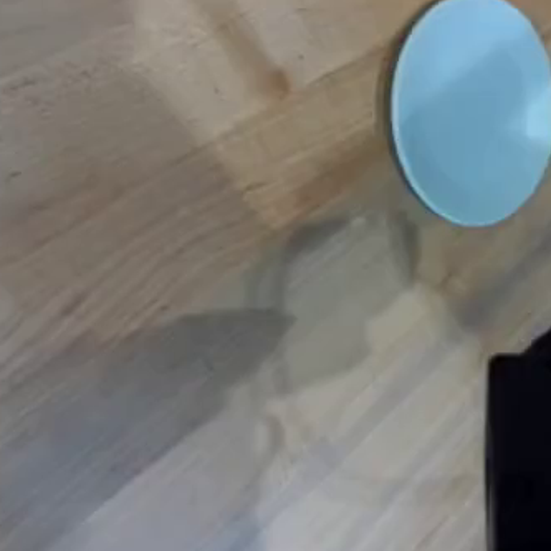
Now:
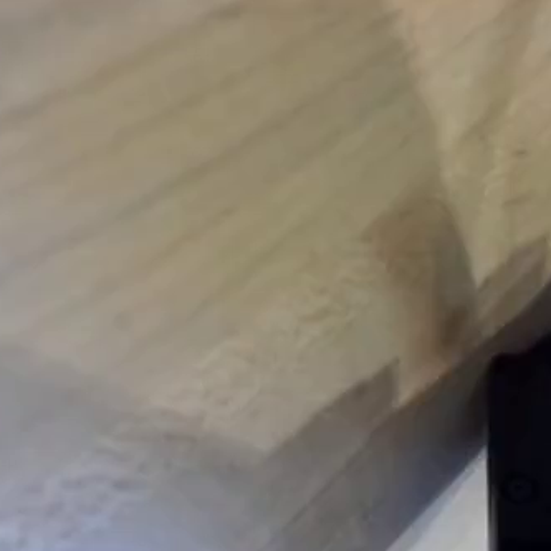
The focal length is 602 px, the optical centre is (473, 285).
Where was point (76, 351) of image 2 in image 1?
[56, 3]
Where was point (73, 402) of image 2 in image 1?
[58, 25]
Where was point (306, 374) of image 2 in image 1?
[174, 63]
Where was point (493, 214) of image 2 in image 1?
[288, 12]
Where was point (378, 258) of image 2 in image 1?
[202, 12]
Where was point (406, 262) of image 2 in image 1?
[224, 21]
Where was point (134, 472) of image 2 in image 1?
[89, 71]
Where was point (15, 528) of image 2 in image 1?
[43, 70]
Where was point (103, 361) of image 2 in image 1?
[67, 12]
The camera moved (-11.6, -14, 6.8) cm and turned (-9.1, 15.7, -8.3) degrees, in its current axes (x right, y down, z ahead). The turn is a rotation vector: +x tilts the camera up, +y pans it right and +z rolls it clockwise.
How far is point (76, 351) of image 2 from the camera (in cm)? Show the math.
Match in image 1: (56, 3)
Lens distortion: small
Without the rotation = (56, 3) rotated by (9.1, -15.7, 8.3) degrees = (-257, -338)
Disparity in y = -338 - 351 = -689 px
Pixels from centre = -338 - 285 = -623 px
Depth = (focal length · move down - pixels from centre · move ahead) / disparity = (602 · (-14) - (-623) · 6.8) / (-689) = (-8428 - (-4236.4)) / (-689) = -4191.6 / (-689) = 6.1 cm
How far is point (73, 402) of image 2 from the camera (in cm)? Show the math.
Match in image 1: (58, 25)
Lens distortion: small
Without the rotation = (58, 25) rotated by (9.1, -15.7, 8.3) degrees = (-253, -301)
Disparity in y = -301 - 402 = -703 px
Pixels from centre = -301 - 285 = -586 px
Depth = (focal length · move down - pixels from centre · move ahead) / disparity = (602 · (-14) - (-586) · 6.8) / (-703) = (-8428 - (-3984.8)) / (-703) = -4443.2 / (-703) = 6.3 cm
